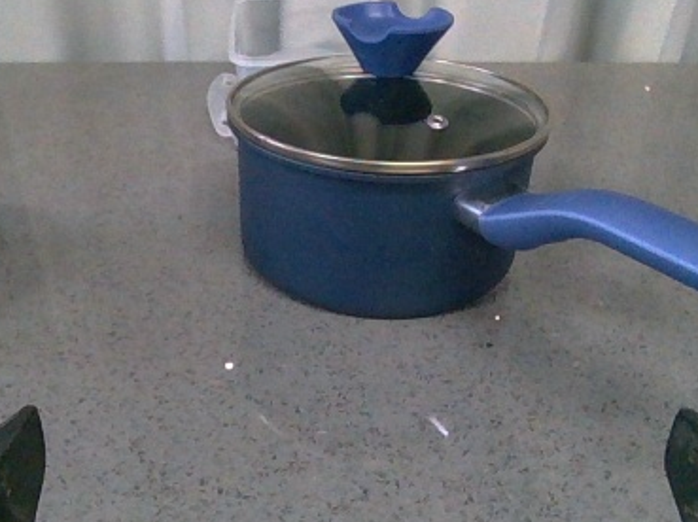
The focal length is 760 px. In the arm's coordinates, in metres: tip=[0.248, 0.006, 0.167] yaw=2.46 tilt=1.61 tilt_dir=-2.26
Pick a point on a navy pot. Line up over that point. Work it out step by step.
Navy pot: at (383, 224)
Spot straight below the gripper: below the picture
Error right in the picture ≈ 0.038 m
Error up in the picture ≈ 0.239 m
Picture right, in the arm's axes = (cos(yaw), sin(yaw)) = (cos(2.46), sin(2.46)) = (-0.777, 0.630)
Picture up, in the arm's axes = (-sin(yaw), cos(yaw)) = (-0.630, -0.777)
Move = error right * picture right + error up * picture up = 0.038 * (-0.777, 0.630) + 0.239 * (-0.630, -0.777) = (-0.180, -0.162) m
Goal = tip + move = (0.248, 0.006) + (-0.180, -0.162) = (0.068, -0.156) m
Length of the move = sqrt((-0.180)^2 + (-0.162)^2) = 0.242 m
Lined up already (within 0.02 m)? 0.242 >= 0.02, so no
